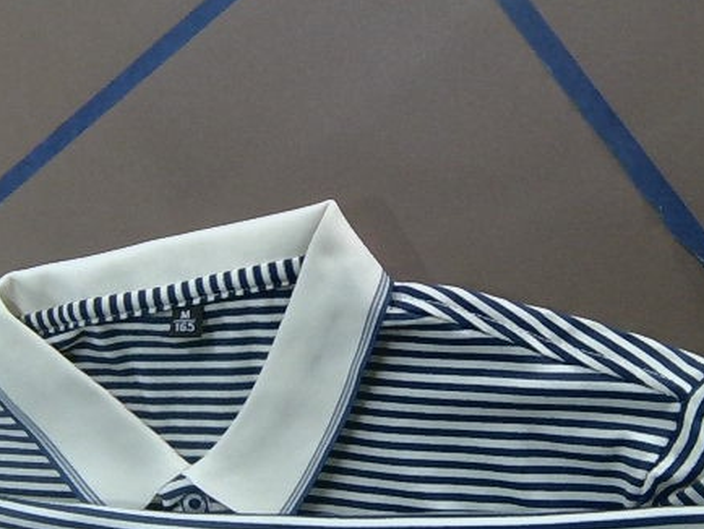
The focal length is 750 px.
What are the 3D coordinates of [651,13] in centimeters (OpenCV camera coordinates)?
(11.1, -9.3, 28.0)

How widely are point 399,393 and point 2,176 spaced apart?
21.5cm

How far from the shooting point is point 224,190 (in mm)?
323

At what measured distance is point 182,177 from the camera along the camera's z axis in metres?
0.33

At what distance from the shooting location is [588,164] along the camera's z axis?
0.28 metres

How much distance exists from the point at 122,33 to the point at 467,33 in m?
0.16

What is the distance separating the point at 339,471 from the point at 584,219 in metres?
0.14

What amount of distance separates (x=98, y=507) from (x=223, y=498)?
0.05m

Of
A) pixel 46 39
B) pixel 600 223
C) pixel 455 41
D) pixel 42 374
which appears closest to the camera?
pixel 600 223

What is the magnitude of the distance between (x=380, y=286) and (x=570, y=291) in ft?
0.23

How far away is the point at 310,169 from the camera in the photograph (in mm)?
313

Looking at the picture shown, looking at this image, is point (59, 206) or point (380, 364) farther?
point (59, 206)

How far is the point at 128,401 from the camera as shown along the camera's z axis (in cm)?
32.5

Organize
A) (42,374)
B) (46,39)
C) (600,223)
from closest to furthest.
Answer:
(600,223)
(42,374)
(46,39)

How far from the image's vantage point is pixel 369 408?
0.963 ft

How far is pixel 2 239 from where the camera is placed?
0.35m

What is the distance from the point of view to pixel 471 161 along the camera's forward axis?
0.29 m

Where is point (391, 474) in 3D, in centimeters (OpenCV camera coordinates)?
(1.6, 8.2, 29.0)

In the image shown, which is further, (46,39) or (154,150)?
(46,39)

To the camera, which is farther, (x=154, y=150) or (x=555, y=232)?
(x=154, y=150)

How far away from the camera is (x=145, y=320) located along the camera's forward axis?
32.0 centimetres

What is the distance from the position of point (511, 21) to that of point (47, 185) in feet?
0.71

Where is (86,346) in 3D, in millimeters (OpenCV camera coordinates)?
(-116, 36, 329)
